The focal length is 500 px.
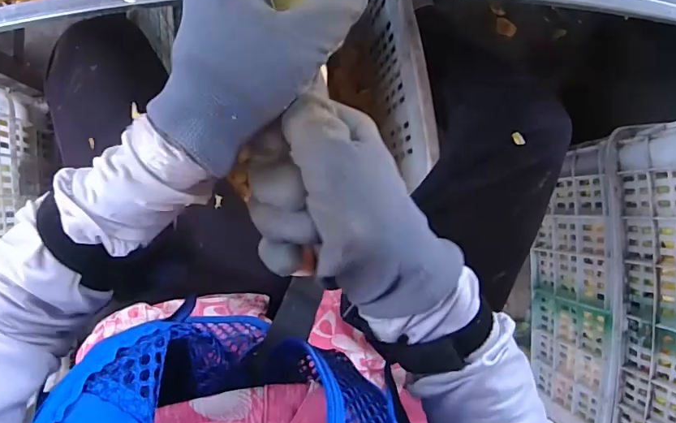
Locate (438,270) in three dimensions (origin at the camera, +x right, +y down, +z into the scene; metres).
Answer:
(0.053, 0.030, 0.255)

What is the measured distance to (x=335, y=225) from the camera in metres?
0.24

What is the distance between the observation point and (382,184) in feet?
0.84

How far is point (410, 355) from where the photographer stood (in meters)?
0.28

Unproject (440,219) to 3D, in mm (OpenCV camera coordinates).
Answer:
(107, 9, 510)

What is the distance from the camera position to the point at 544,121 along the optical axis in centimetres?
47.3

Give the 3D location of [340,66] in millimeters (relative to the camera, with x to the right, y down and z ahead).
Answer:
(10, -230, 783)

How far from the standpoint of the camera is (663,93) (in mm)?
1219

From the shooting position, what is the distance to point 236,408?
10.21 inches

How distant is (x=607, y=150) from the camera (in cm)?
65.4

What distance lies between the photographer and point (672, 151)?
0.52 m

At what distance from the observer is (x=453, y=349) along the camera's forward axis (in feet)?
0.88
